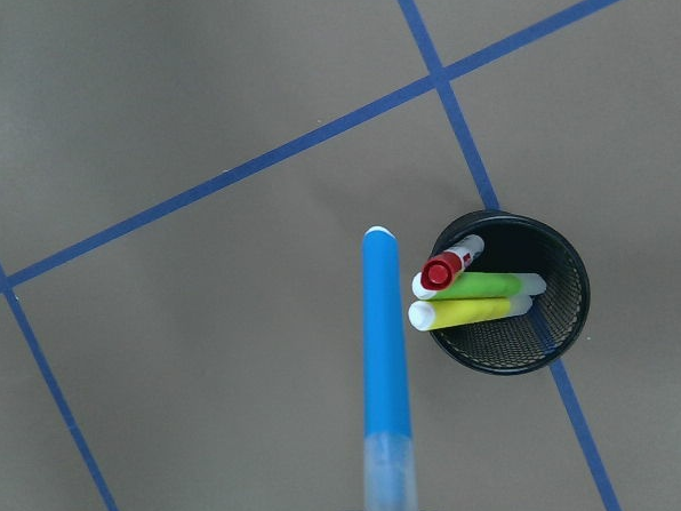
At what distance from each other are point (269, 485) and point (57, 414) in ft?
0.653

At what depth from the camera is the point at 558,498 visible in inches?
15.65

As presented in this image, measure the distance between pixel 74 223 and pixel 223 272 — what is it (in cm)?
13.3

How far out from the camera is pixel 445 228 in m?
0.382

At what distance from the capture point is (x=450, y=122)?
14.64 inches

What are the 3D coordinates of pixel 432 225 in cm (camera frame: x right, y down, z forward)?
(6.7, -2.2, 38.4)

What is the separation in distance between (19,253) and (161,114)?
176mm

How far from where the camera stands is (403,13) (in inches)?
14.42

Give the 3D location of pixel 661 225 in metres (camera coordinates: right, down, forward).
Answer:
(0.218, -0.020, 0.357)

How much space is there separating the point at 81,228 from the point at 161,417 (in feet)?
0.565

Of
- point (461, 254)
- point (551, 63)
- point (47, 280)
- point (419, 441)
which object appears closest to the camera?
point (461, 254)

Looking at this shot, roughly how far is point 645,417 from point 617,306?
0.085m

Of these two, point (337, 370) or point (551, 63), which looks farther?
point (337, 370)

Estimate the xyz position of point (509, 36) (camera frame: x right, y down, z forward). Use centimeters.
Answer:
(11.4, -14.9, 35.6)

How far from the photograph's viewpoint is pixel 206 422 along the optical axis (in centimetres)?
44.2

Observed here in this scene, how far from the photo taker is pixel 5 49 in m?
0.423

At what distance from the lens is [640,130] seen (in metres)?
0.350

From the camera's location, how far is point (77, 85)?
41.7 cm

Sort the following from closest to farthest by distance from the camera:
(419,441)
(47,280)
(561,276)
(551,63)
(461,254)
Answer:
(461,254), (561,276), (551,63), (419,441), (47,280)

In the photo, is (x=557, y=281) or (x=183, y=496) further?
(x=183, y=496)

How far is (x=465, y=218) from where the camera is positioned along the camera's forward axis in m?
0.364

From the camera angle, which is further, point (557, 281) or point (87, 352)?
point (87, 352)

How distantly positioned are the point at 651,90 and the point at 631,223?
8.8cm
